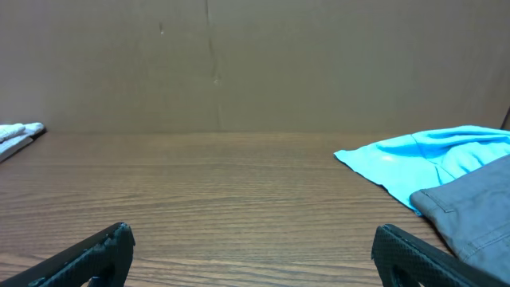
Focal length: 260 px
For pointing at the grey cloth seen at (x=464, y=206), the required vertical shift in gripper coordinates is down.
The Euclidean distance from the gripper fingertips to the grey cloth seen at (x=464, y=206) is 35.5 cm.
